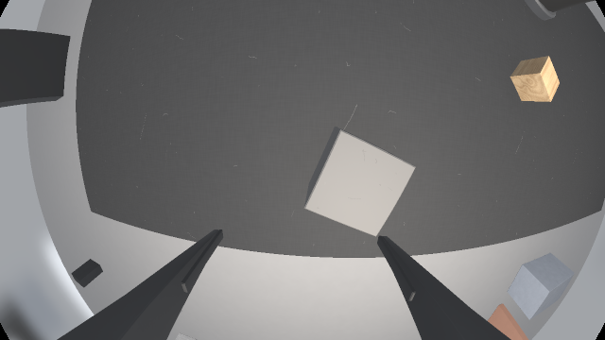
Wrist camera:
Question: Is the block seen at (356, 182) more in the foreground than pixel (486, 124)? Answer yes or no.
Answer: yes

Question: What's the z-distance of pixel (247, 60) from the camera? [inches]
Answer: ~5.9 in

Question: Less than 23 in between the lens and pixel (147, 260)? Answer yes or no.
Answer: no

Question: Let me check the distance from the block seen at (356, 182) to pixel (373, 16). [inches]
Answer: ~5.3 in

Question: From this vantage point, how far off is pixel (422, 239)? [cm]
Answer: ~17.6 cm

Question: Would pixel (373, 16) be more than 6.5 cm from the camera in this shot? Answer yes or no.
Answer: yes

